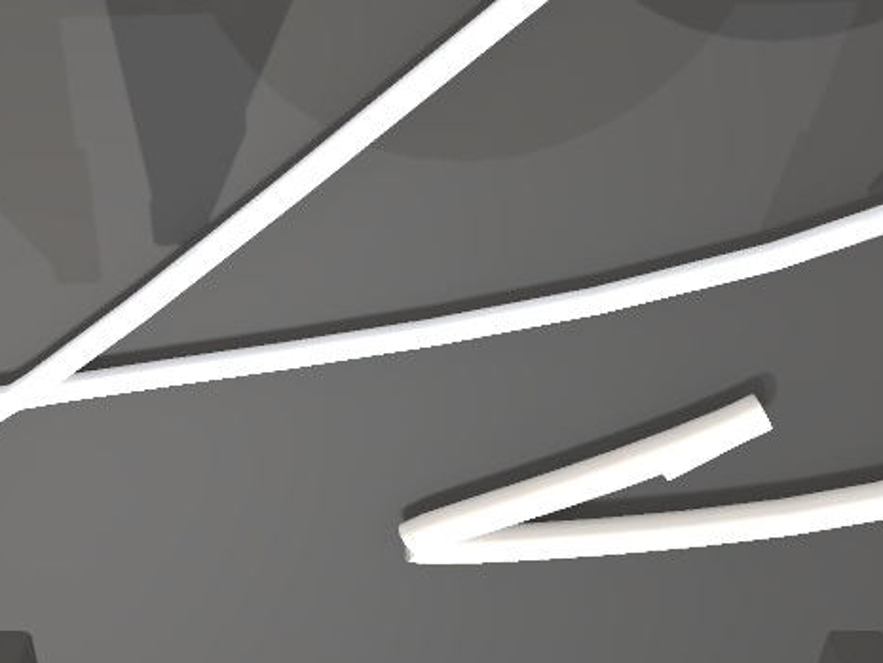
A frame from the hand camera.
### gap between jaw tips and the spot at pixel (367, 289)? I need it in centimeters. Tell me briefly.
approx 5.6 cm

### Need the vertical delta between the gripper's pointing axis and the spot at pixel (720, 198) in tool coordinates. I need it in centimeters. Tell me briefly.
You need 3.8 cm up.

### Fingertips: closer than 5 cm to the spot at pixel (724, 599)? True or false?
False.

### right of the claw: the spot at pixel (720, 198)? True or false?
True.

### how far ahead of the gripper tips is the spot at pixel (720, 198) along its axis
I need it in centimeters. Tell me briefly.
The spot at pixel (720, 198) is 5.2 cm ahead.

